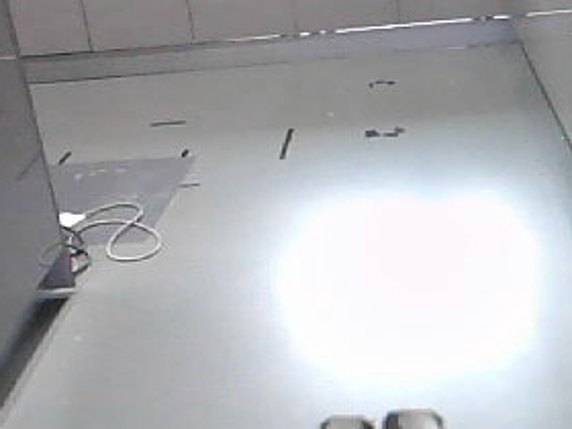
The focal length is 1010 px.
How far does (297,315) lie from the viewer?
206.7cm

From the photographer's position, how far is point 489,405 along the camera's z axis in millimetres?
1684

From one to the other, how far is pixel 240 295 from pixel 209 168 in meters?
0.823

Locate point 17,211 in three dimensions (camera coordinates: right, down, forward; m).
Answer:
(-0.521, -0.005, 2.030)

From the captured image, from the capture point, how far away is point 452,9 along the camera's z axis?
3768mm

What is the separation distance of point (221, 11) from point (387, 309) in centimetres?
209.3

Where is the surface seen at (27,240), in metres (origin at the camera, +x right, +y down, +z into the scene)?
(-0.515, 0.052, 2.083)

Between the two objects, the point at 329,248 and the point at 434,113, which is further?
the point at 434,113

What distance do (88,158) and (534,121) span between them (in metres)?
1.349

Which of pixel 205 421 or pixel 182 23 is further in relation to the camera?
pixel 182 23

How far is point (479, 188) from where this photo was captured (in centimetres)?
254.3

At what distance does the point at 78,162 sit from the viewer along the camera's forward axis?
311.3cm

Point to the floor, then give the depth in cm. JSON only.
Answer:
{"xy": [419, 276], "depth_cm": 215.4}

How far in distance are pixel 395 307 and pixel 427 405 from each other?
36.0cm

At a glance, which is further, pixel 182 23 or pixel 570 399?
pixel 182 23

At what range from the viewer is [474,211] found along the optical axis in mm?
2425

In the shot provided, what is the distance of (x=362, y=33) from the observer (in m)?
3.840

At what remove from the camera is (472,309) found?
1.991 metres
